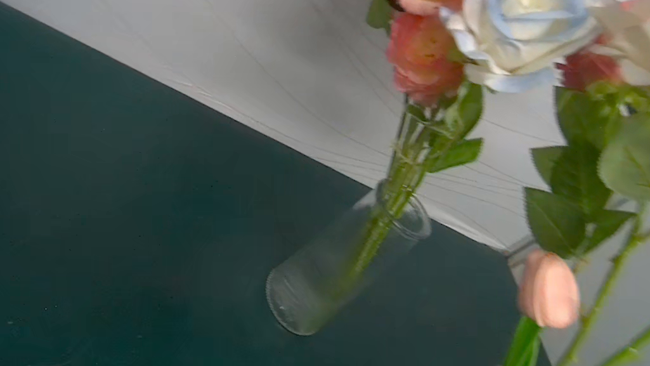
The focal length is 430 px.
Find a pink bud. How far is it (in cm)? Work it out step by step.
Pixel: (550, 287)
Endpoints: (542, 326), (560, 257)
Size in pixels = sqrt((560 - 542)**2 + (326 - 257)**2) = 71 px
Real size ~ 4.3 cm
Depth = focal length * real size / size in pixels = 430 * 4.3 / 71 = 26.0 cm
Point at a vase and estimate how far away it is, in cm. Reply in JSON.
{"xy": [326, 273], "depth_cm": 45.5}
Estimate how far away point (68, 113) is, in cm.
51.8
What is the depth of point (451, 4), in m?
0.264
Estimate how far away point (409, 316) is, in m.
0.627
